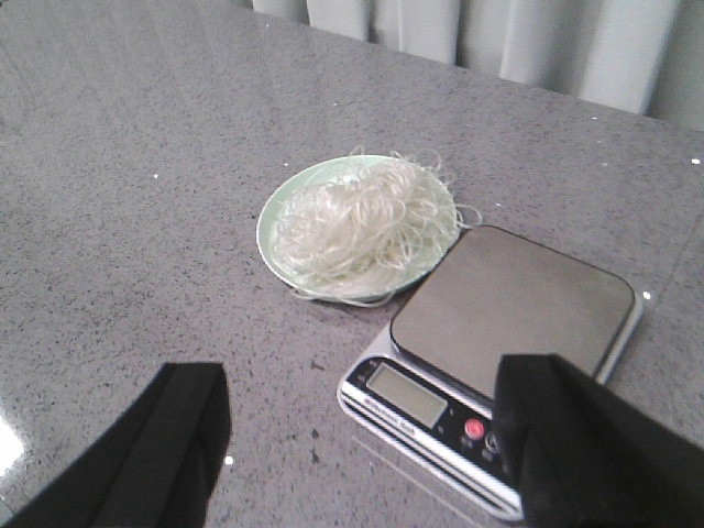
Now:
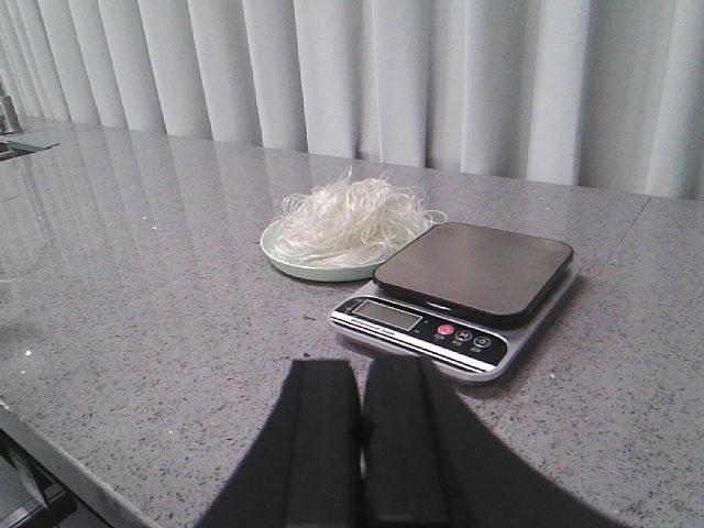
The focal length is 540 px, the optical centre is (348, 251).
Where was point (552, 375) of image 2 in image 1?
hidden
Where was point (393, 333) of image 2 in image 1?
[412, 431]
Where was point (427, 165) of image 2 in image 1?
[458, 60]
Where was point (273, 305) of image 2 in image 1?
[276, 339]
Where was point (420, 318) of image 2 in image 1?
[445, 405]
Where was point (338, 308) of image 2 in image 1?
[349, 377]
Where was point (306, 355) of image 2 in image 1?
[314, 435]
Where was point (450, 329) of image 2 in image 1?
[479, 429]
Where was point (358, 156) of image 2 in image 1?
[371, 37]
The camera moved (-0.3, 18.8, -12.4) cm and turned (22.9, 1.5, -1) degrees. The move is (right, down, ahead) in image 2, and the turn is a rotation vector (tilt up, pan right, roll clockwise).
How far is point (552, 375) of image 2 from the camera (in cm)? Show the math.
Same point in image 1: hidden, so can't triangulate
Depth ≈ 38.3 cm
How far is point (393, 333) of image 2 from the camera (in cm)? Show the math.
Same point in image 1: (412, 431)
Lens distortion: small
Without the rotation = (412, 431) rotated by (-22.9, -1.5, 1) degrees = (406, 726)
Shift in y = 726 − 333 = 393 px
Pixels from centre = 726 − 251 = 475 px
Depth = (focal length × move down − pixels from centre × move ahead) ÷ shift = (540 × 18.8 − 475 × (-12.4)) ÷ 393 = (10152 − (-5890)) ÷ 393 = 16042 ÷ 393 = 40.8 cm
